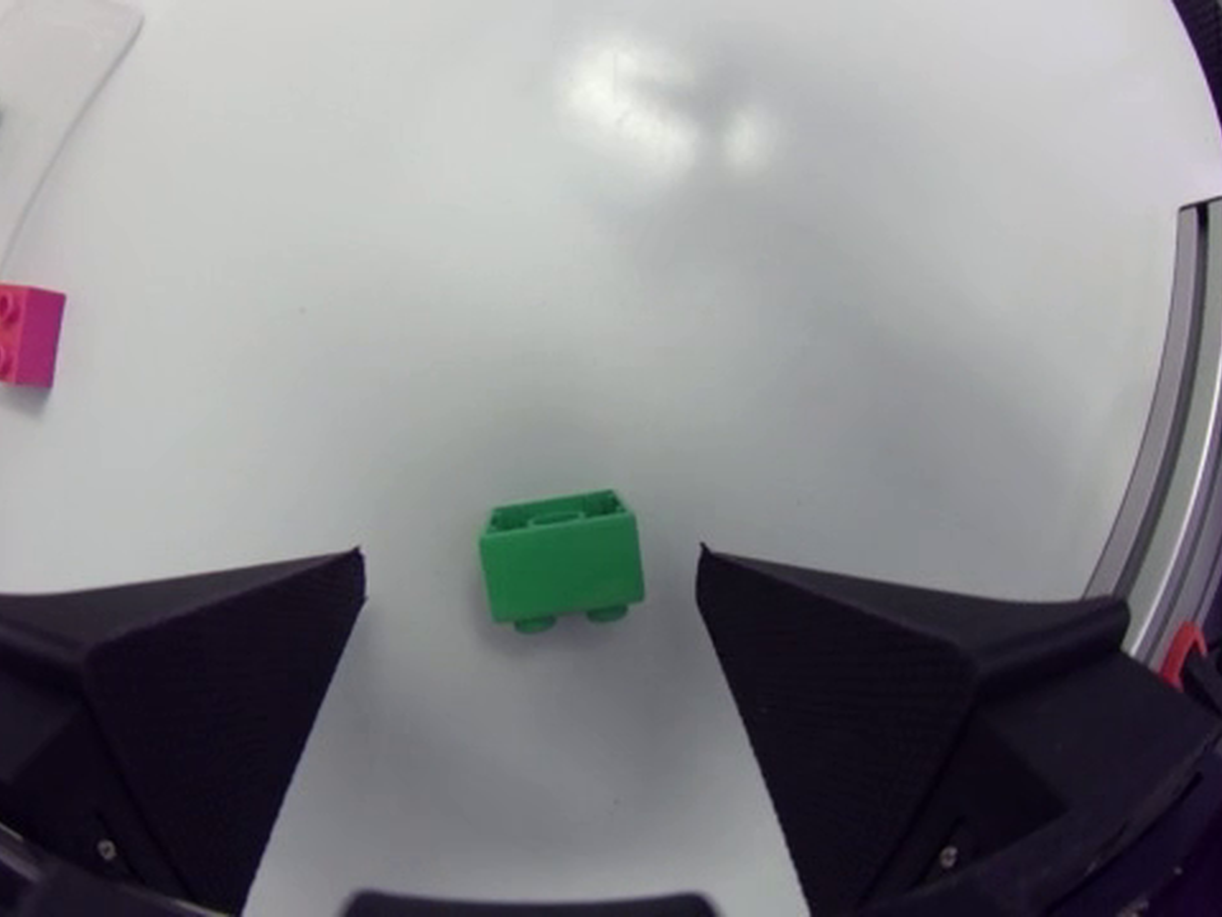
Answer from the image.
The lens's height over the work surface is 143 mm.
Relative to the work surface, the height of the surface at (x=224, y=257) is 0 mm.
